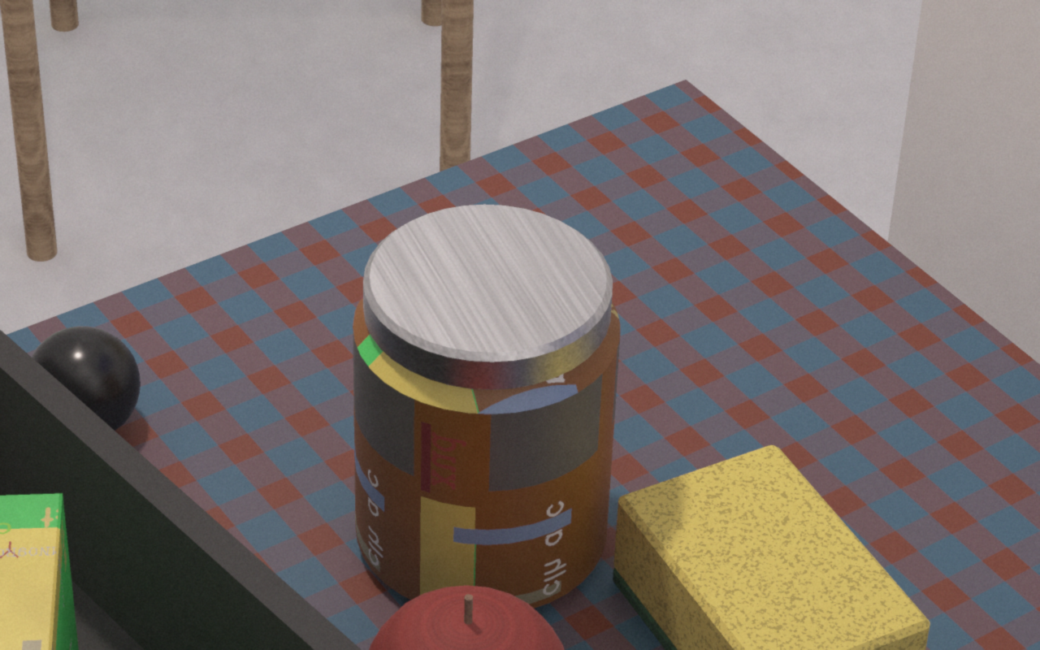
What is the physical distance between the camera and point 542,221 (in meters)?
0.885

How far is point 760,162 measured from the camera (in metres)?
1.106

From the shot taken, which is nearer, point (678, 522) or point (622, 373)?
point (678, 522)

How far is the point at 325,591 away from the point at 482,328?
12.4cm

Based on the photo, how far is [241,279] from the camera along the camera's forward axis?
3.408 ft

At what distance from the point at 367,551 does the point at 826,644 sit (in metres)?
0.159

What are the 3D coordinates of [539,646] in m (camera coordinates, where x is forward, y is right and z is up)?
(0.825, 0.006, -0.096)

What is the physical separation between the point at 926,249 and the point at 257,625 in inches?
22.17

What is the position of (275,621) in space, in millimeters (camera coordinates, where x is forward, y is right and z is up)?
(802, -71, -86)

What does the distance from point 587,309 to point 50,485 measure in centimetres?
18.4

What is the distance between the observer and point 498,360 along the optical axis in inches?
32.85

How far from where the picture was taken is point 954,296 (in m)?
1.043

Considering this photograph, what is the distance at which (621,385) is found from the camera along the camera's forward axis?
0.998 metres

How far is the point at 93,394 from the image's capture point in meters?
0.942

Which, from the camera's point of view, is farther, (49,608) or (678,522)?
(678,522)

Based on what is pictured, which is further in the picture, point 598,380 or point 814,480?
point 814,480

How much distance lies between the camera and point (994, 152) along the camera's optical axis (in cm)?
122.5
